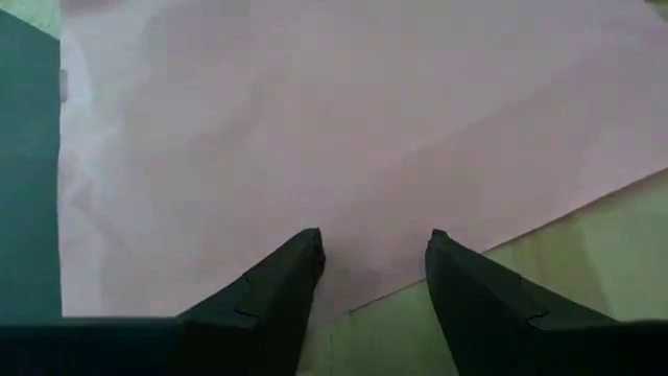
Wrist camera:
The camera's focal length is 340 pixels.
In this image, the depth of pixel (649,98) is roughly 5 inches.
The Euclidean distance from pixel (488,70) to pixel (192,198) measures 5 inches.
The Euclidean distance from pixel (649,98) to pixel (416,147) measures 4 inches.
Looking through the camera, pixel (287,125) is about 5 inches away.
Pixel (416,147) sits 5 inches from the camera.
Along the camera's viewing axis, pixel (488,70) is 5 inches out.
